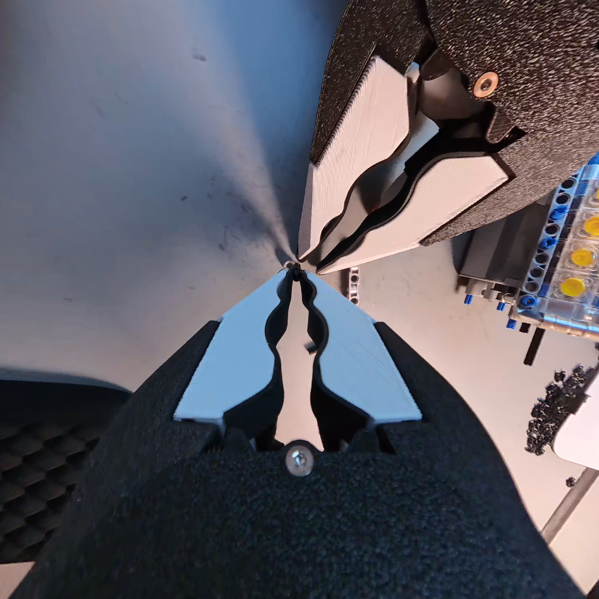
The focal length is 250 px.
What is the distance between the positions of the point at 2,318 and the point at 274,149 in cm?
18.7

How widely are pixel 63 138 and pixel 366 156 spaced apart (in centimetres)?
15.6

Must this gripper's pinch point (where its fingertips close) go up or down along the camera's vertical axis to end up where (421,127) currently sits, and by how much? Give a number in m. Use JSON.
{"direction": "up", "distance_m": 0.097}

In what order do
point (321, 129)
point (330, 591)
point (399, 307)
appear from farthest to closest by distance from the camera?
1. point (399, 307)
2. point (321, 129)
3. point (330, 591)

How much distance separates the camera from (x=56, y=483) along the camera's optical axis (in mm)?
157

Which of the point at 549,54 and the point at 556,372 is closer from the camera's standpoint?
the point at 549,54

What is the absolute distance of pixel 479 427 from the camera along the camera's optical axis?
0.204 ft

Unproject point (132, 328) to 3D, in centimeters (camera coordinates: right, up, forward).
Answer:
(-10.7, -1.8, 16.1)

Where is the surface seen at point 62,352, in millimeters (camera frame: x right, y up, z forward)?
(-148, -33, 157)

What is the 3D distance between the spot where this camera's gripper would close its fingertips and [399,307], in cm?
8.9

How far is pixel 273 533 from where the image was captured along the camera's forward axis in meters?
0.042

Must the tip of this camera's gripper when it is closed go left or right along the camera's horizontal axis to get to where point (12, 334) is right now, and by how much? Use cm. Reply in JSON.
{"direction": "left", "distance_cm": 17.1}

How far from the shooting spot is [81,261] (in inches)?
5.79

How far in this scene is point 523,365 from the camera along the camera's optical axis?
0.754ft

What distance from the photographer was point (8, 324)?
14.8 cm

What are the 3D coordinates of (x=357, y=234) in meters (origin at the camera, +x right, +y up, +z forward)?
(0.031, 0.034, 0.133)

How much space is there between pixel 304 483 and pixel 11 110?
0.685 feet

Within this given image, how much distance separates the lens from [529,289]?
0.476 ft

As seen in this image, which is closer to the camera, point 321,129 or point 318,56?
point 321,129

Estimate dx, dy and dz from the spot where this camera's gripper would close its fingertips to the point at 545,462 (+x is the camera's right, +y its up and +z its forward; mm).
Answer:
(264, -189, 117)

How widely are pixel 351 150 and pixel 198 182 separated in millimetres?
93

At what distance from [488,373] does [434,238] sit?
0.580 ft

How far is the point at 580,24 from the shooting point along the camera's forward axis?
0.063 meters

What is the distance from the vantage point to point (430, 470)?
0.054 meters

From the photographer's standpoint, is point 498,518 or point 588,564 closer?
point 498,518

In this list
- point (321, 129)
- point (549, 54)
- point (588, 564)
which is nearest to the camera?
point (549, 54)

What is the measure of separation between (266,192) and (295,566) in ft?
0.526
